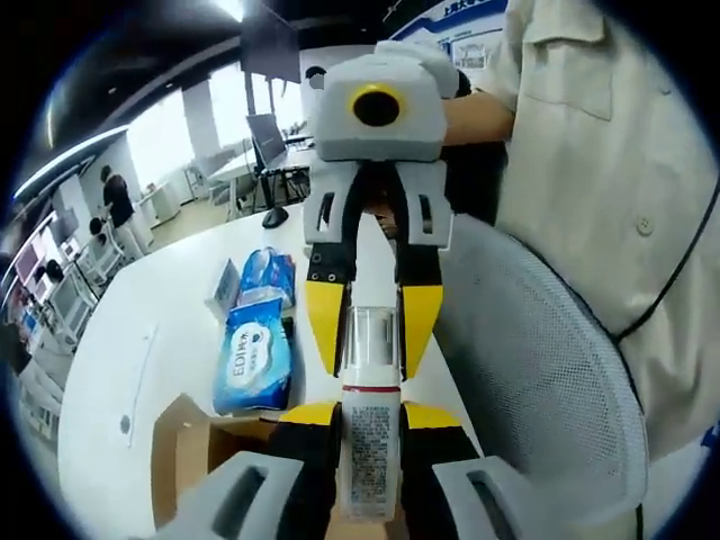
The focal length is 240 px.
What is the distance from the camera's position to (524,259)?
9.70 inches

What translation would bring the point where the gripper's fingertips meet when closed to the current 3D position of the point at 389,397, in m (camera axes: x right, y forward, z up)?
(0.011, -0.026, 0.004)

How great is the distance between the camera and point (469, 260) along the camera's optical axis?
1.032ft

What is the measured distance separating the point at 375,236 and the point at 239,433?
0.474 m

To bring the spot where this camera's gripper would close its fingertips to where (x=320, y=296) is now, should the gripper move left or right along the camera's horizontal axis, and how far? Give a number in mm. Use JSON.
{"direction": "left", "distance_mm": 24}

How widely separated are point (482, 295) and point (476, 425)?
19.8cm

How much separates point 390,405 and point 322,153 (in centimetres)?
14.0

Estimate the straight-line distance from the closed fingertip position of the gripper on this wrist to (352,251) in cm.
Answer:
7.4

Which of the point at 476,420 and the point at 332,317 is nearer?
the point at 332,317

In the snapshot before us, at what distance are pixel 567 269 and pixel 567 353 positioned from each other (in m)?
0.093

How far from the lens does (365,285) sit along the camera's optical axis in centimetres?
42.7

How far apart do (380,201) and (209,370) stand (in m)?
0.364

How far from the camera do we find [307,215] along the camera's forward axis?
12.6 cm

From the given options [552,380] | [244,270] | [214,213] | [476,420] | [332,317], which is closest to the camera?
[332,317]

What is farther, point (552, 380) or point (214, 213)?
point (214, 213)

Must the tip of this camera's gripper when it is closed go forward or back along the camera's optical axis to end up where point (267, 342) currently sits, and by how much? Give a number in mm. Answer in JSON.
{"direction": "forward", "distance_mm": 174}

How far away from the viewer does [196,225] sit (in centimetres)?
246.9

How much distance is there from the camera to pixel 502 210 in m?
0.294

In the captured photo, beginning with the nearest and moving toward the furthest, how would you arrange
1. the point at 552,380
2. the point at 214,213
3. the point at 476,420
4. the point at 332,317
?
the point at 332,317, the point at 552,380, the point at 476,420, the point at 214,213

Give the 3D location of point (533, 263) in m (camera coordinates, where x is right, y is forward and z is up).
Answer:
(0.195, 0.236, 0.035)

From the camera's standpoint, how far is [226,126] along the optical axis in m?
2.648

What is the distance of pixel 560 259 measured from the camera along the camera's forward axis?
7.88 inches

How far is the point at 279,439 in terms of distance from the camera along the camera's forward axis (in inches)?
2.70

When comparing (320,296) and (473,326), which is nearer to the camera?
(320,296)

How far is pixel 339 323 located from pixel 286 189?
2178 millimetres

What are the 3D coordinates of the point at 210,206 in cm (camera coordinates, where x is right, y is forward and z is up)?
(-246.9, 286.3, 132.4)

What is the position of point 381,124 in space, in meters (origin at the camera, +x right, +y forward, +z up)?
(0.005, 0.101, 0.087)
